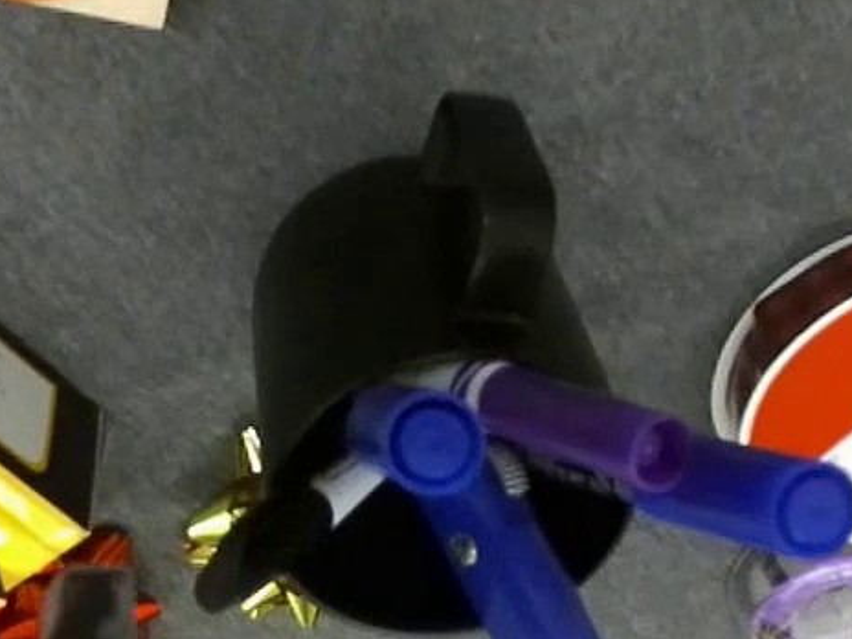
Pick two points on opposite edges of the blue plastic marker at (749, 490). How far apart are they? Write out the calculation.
True size ≈ 1.5 cm
Edge pixels: (738, 541), (758, 450)
Size in the image = √((758 − 738)² + (541 − 450)²) = 93 px
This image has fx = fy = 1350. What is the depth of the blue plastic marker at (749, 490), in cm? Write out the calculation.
Distance = focal length × true size / size in the image = 1350 × 1.5 / 93 = 21.8 cm
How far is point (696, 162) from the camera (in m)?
0.37
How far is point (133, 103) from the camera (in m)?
0.35
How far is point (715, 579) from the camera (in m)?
0.47
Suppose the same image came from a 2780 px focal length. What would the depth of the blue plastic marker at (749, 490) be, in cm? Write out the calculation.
Distance = focal length × true size / size in the image = 2780 × 1.5 / 93 = 44.8 cm
